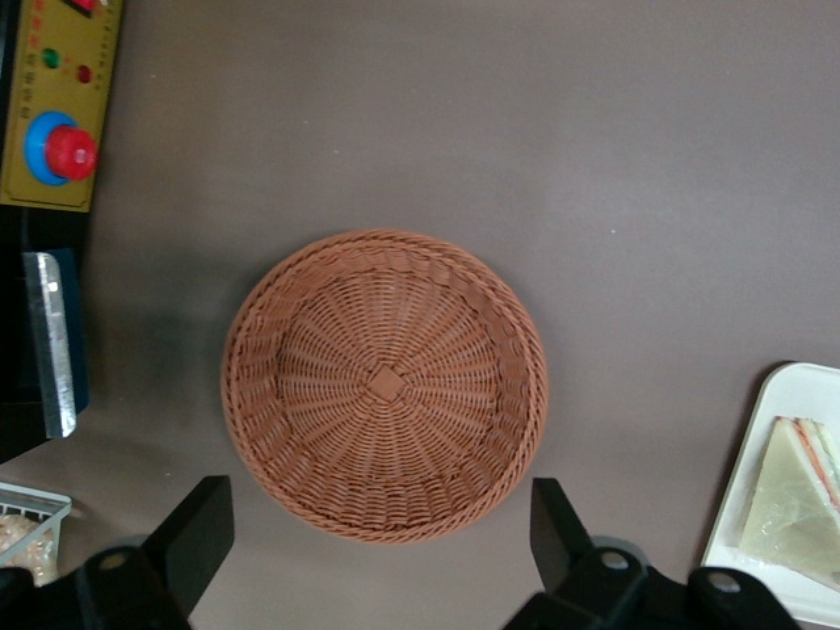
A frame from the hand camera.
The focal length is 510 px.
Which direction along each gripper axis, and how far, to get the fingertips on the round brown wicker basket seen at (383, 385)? It's 2.4 cm left, 6.3 cm down and 32.2 cm forward in the gripper's frame.
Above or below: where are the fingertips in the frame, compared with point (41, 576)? The fingertips appear above point (41, 576) in the frame.
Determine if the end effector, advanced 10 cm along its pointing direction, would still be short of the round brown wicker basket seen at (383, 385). yes
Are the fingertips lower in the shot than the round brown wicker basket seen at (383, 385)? Yes.
